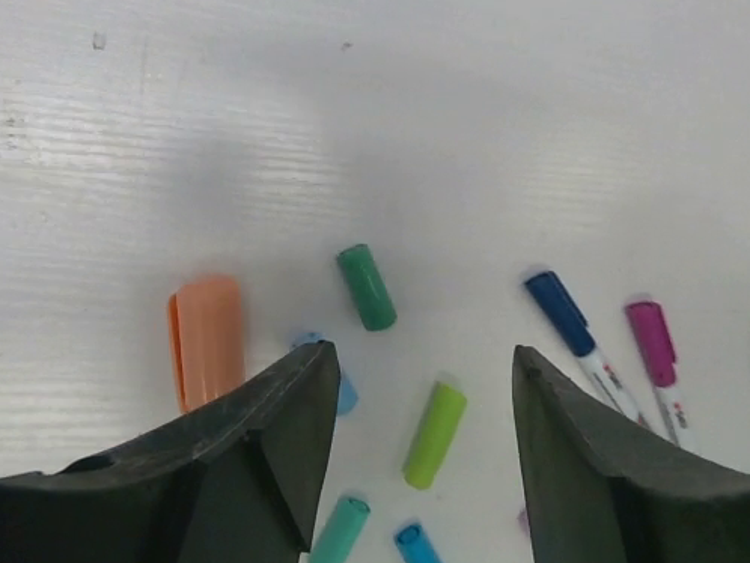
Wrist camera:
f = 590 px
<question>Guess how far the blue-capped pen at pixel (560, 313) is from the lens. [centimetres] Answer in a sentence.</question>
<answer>The depth of the blue-capped pen at pixel (560, 313) is 23.7 cm.</answer>
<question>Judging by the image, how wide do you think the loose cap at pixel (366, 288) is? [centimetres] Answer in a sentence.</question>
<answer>A gripper closing on the loose cap at pixel (366, 288) needs an opening of about 1.3 cm.</answer>
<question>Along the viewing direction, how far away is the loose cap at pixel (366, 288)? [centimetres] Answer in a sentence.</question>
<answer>From the viewpoint of this photo, the loose cap at pixel (366, 288) is 20.9 cm away.</answer>
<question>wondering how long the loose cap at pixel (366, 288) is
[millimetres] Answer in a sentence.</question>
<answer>Measured along its longest side, the loose cap at pixel (366, 288) is about 32 mm.</answer>
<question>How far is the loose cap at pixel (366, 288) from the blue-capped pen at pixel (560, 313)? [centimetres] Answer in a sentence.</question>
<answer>As the crow flies, the loose cap at pixel (366, 288) to the blue-capped pen at pixel (560, 313) is 8.0 cm.</answer>
